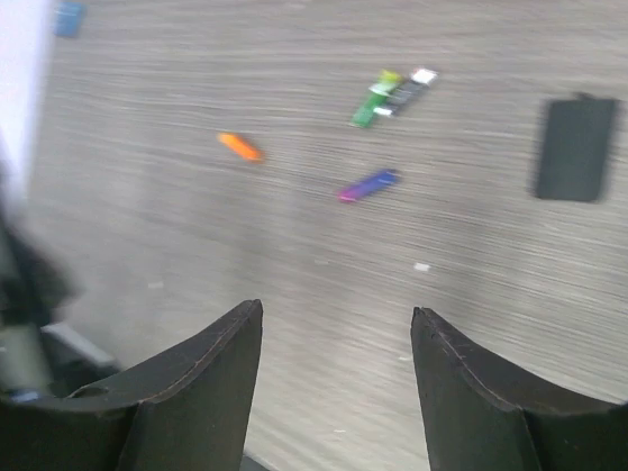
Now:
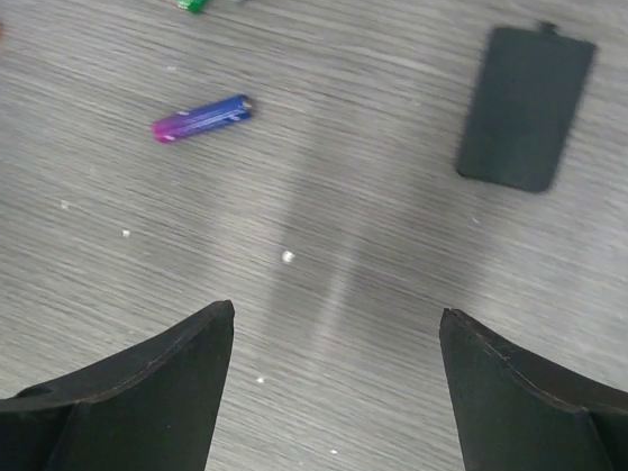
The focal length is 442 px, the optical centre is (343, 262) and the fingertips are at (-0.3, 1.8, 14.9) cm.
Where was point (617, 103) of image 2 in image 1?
out of view
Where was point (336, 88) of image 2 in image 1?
[449, 156]
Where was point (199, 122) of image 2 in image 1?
[365, 188]
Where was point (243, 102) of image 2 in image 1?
[390, 173]
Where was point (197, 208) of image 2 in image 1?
[363, 241]
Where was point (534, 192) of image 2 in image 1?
[592, 202]
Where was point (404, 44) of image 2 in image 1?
[490, 123]
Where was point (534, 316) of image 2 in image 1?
[608, 294]
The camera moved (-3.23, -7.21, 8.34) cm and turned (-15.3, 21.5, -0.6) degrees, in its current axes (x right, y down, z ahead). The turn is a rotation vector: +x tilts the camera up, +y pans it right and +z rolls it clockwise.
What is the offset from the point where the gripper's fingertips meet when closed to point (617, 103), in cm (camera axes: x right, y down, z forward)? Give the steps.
Match in image 1: out of view, so can't triangulate
Depth by eye ≈ 16.2 cm
Right of the camera ≈ 10.2 cm
Down from the camera ≈ -5.9 cm
From the fingertips = (right, down, depth) - fingertips = (10.2, -5.9, 16.2) - (-0.3, 1.8, 14.9) = (10.5, -7.7, 1.3) cm
Between the fingers? no
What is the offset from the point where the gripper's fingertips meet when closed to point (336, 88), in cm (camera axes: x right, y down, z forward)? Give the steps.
Match in image 1: (449, 156)
Lens distortion: small
Without the rotation = (449, 156) rotated by (15.3, -21.5, 0.6) degrees = (284, 22)
Disparity in y = 22 - 88 = -66 px
Pixels from centre = 22 - 262 = -240 px
Depth = (focal length × move down - pixels from centre × move ahead) / disparity = (442 × (-7.21) - (-240) × 8.34) / (-66) = (-3186.82 - (-2001.6)) / (-66) = -1185.22 / (-66) = 18.0 cm
Right of the camera = (x - centre x) × depth / focal length = (336 - 343) × 18.0 / 442 = -0.3 cm
Down from the camera = (y - centre y) × depth / focal length = (88 - 262) × 18.0 / 442 = -7.1 cm
From the fingertips = (right, down, depth) - fingertips = (-0.3, -7.1, 18.0) - (-0.3, 1.8, 14.9) = (0.0, -8.9, 3.1) cm
Between the fingers? no
